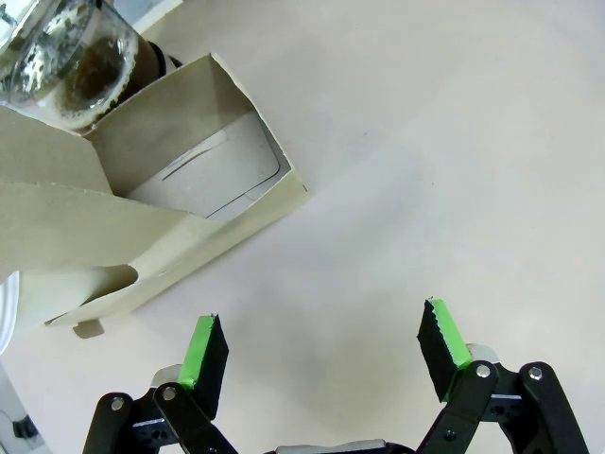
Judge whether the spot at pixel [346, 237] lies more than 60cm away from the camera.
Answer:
no
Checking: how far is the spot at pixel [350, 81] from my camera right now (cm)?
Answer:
25.2cm.
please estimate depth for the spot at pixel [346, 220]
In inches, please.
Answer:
It's roughly 9.6in from the lens.
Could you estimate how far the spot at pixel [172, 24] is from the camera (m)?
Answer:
0.280m.
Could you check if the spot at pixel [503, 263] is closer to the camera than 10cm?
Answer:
no
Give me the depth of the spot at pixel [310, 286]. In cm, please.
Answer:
About 24.3cm from the camera.
